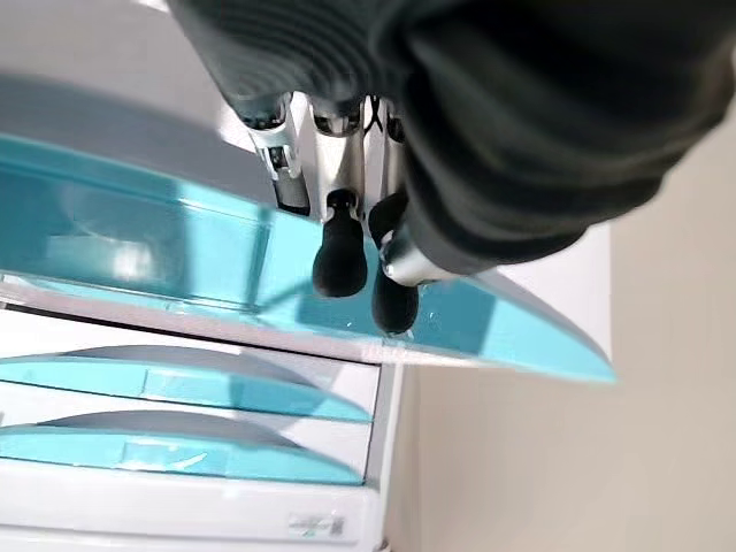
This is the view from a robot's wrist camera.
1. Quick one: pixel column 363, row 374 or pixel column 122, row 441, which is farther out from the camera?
pixel column 363, row 374
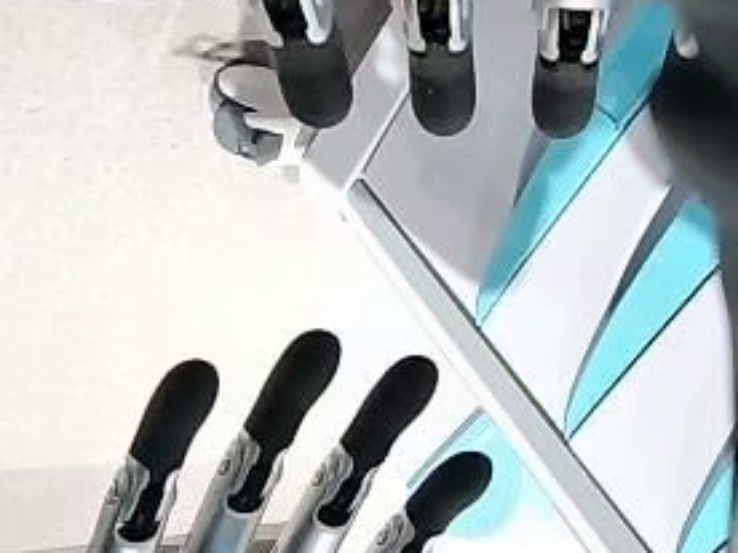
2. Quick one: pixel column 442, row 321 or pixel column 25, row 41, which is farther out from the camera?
pixel column 25, row 41
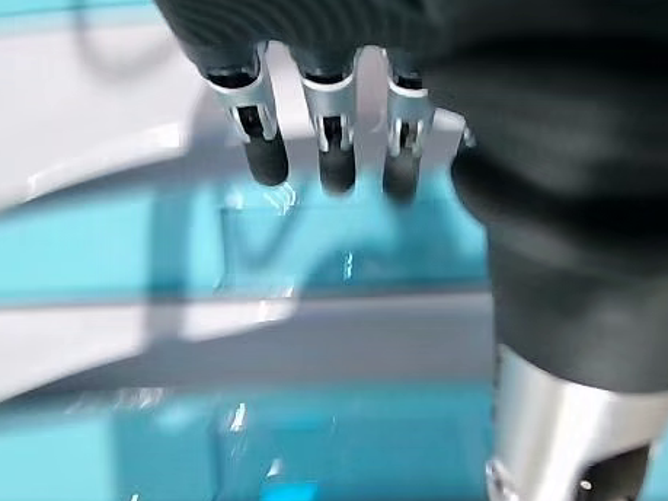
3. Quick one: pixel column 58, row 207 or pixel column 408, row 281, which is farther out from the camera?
pixel column 58, row 207
